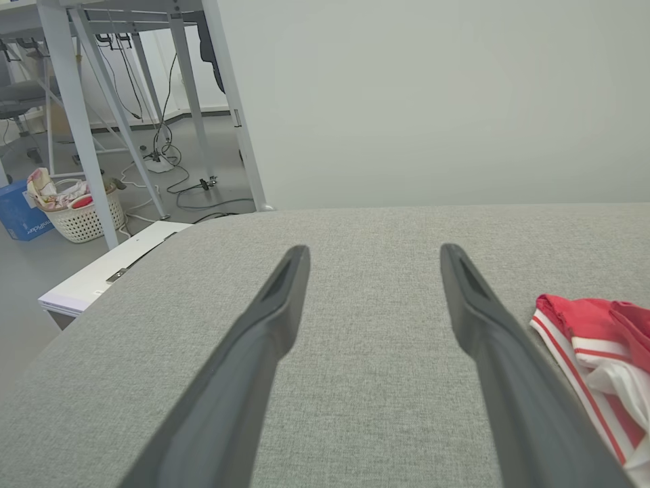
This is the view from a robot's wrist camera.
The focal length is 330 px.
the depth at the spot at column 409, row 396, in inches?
8.3 in
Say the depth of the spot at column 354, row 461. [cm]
19.0 cm
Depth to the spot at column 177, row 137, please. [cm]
258.5 cm
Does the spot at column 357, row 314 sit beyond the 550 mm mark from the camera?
no
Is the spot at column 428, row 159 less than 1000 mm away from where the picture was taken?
yes
